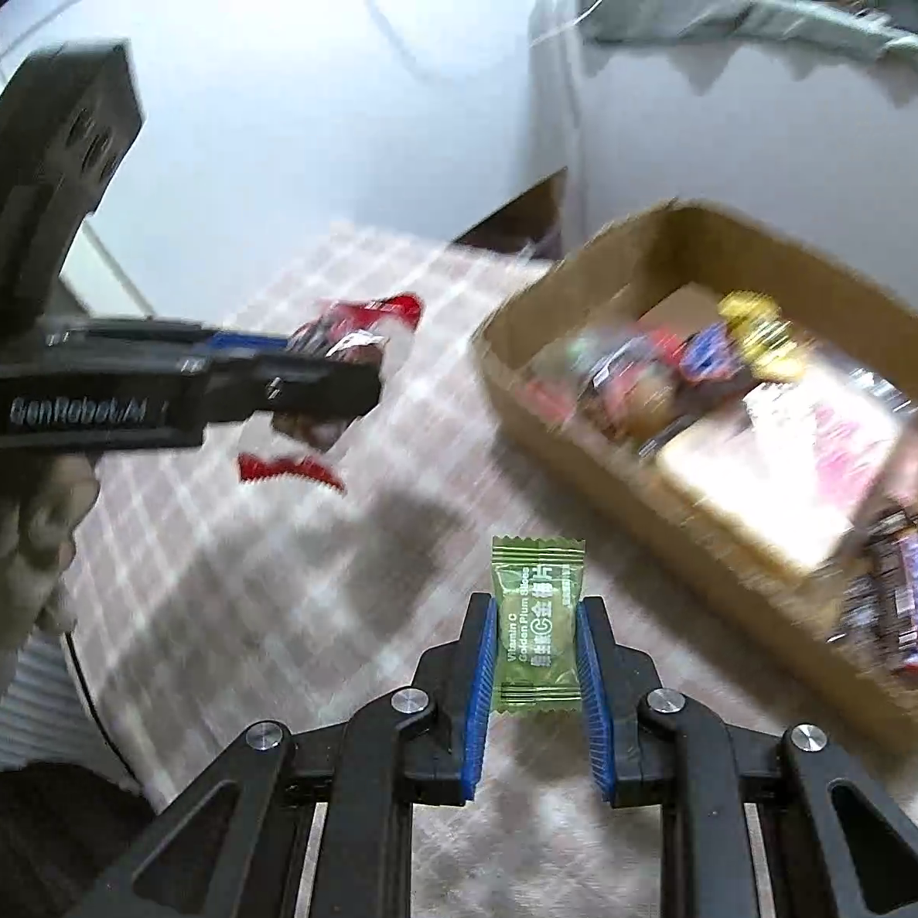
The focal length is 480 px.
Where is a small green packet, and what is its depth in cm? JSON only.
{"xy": [537, 574], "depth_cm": 12.6}
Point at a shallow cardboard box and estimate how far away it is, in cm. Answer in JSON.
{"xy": [663, 263], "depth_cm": 27.5}
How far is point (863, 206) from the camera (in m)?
0.402
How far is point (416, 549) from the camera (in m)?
0.224
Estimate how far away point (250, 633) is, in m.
0.212
